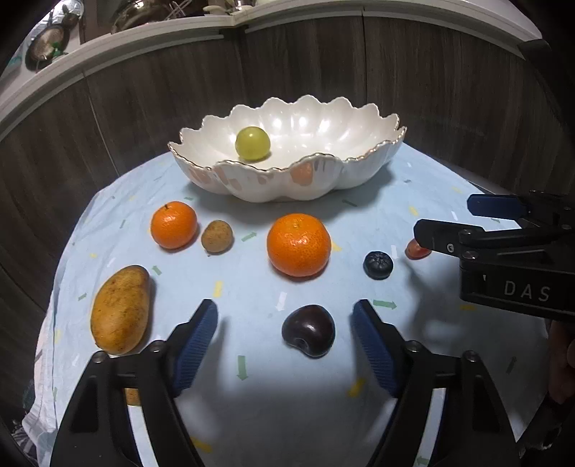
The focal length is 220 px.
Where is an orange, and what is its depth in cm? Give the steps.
Pixel: (298, 239)
Endpoints: (267, 245), (331, 245)
Size in the image = 331 − 267 = 64 px
Physical size ≈ 4.2 cm
Distance = focal length × physical size ÷ size in the image = 220 × 4.2 ÷ 64 = 14.4 cm
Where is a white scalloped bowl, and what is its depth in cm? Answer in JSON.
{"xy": [326, 146], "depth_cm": 30.1}
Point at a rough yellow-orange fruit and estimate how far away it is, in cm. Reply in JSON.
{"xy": [120, 310], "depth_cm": 10.9}
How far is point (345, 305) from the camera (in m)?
0.134
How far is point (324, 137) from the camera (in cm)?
31.6
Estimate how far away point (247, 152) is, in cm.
26.4
